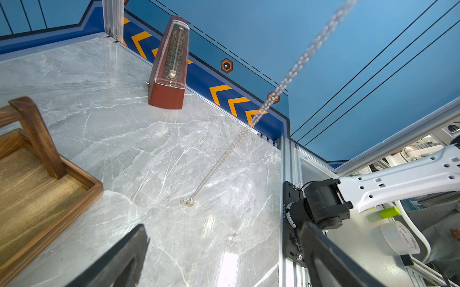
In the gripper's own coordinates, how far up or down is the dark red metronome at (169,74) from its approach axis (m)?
Up 0.044 m.
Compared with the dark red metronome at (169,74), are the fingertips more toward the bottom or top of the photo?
Bottom.
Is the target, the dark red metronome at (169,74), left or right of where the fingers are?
Left.
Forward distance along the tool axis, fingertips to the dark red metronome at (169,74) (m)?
0.370 m.
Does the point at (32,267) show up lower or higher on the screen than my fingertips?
Lower.
